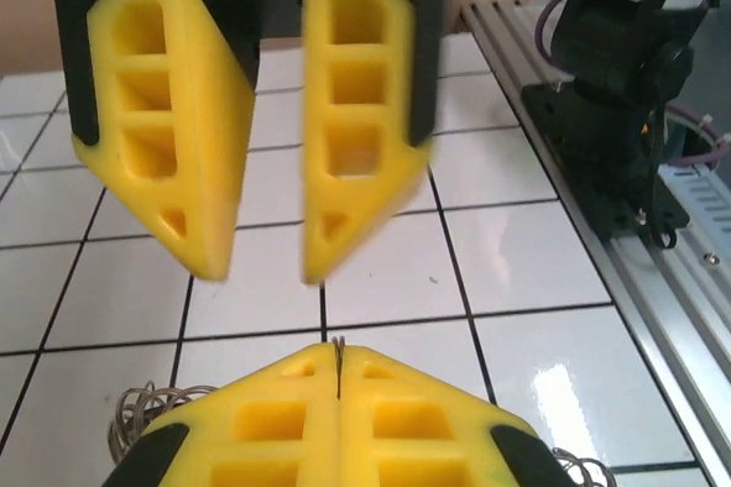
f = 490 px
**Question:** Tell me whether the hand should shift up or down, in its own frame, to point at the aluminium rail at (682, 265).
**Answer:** down

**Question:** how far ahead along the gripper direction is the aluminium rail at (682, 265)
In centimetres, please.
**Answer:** 22.2

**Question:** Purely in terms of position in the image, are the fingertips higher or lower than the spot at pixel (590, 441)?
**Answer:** Higher

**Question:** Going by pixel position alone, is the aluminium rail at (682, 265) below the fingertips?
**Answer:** No

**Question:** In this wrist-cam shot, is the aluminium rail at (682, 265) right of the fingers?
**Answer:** Yes

